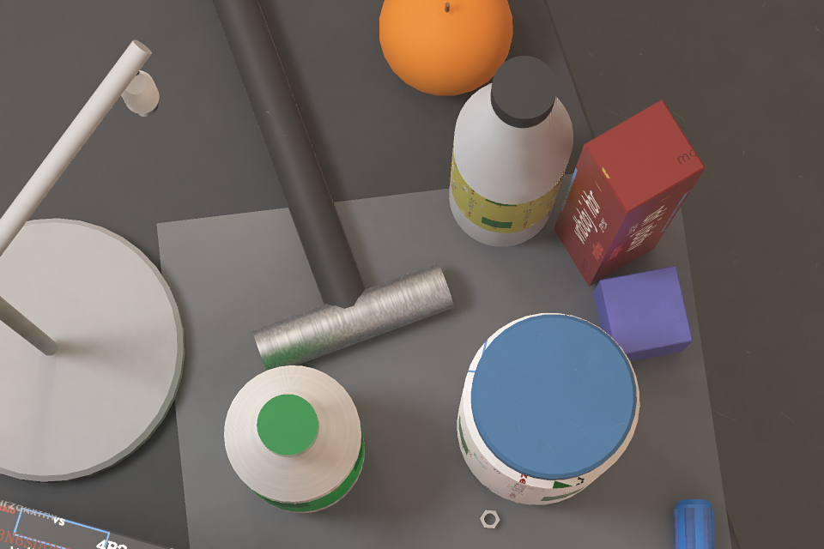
I need the actual distance from the plug at pixel 142,95 to the spot at pixel 554,479, not the on-screen one. Measure in m. No need to be exact.
Answer:
0.27m
Which is at a greater distance from the camera, the spot at pixel 621,279 or the plug at pixel 142,95?
Answer:
The spot at pixel 621,279
From the camera, how far is the nut at pixel 492,513 in m? No need to be exact.
Answer:
1.11m
what depth is the bottle at pixel 295,438 at
Measure in m. No need to be exact.
Answer:
0.98m
From where this photo was taken, how far away is the jar at pixel 547,408 in m? No need to be exact.
Answer:
0.98m
Is the gap between the camera and the spot at pixel 744,27 smaller than 1m?
Answer:
No
Measure the bottle at pixel 295,438 to the jar at pixel 547,408, straight line. Measure in m. No need to be exact.
Answer:
0.12m
